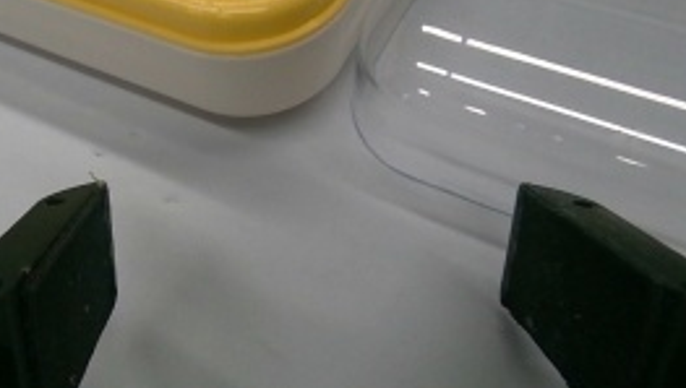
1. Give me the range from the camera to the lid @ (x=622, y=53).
14.7 centimeters.
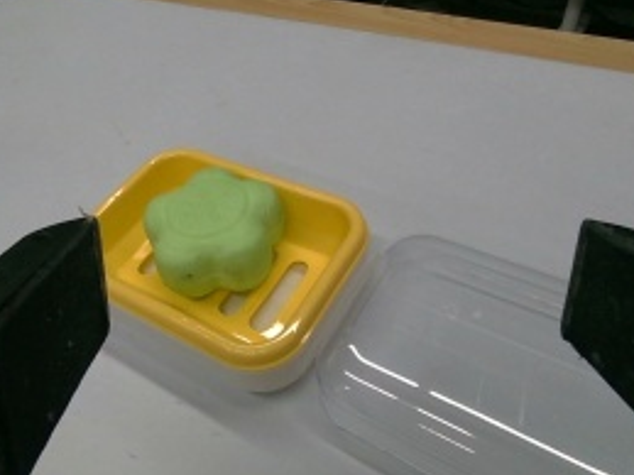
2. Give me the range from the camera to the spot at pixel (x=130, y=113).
37.8 centimeters.
